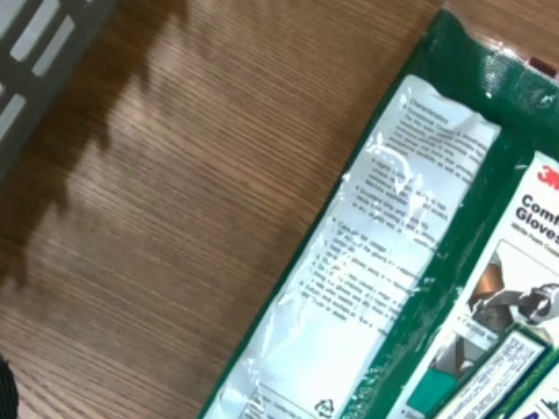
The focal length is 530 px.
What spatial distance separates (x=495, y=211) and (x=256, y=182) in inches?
4.41

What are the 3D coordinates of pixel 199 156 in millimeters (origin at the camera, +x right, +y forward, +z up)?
(-39, 259, 26)

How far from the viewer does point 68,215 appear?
0.257 metres

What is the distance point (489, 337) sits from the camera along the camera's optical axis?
0.762 feet

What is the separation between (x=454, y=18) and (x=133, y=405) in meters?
0.243

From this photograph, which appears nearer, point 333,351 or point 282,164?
point 333,351

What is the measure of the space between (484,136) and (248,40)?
4.86 inches

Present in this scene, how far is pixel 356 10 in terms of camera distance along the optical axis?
265 mm

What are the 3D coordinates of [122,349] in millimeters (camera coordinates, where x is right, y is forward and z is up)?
(-73, 253, -65)

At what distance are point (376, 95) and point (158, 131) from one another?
109mm

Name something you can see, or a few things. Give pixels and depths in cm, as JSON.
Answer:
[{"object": "glove pack", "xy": [423, 274], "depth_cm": 23.5}]

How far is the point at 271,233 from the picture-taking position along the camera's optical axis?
25.6 centimetres

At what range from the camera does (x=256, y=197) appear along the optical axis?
25.8cm

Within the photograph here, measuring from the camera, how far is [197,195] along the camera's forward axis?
25.8 centimetres

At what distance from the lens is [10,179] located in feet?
0.848

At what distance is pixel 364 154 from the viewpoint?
24.6 cm
